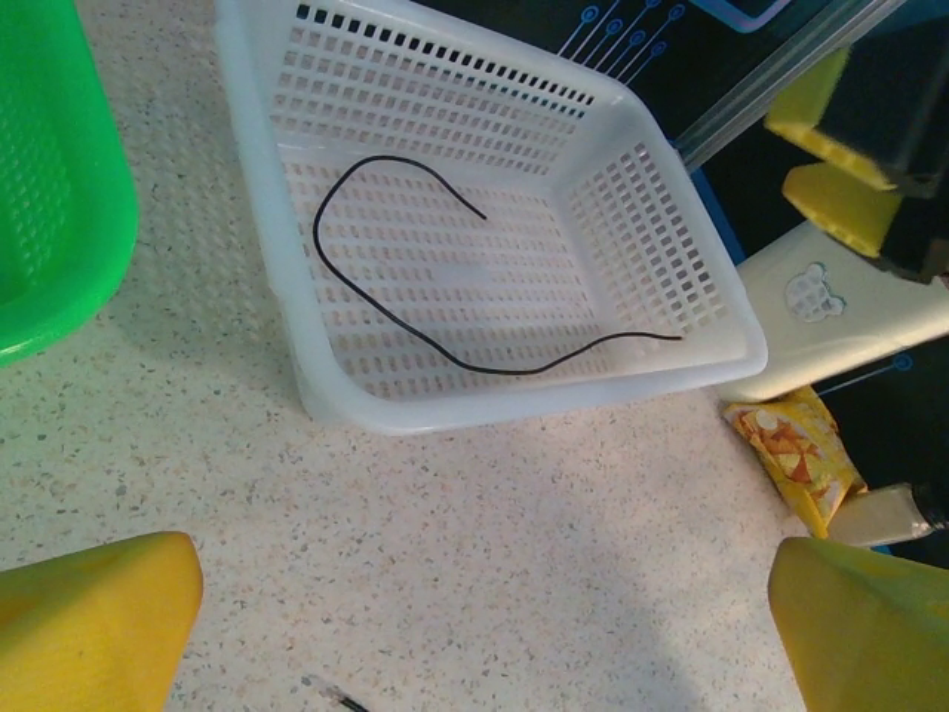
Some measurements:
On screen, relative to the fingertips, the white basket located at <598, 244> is higher.
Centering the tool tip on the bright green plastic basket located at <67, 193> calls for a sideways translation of 0.15 m to the left.
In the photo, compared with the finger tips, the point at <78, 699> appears lower.
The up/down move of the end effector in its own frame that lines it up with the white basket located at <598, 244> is 0.07 m down.
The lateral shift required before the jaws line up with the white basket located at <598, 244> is 0.10 m to the right.
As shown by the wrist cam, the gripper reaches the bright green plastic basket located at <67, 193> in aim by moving up.
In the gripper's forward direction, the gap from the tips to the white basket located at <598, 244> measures 0.42 m.
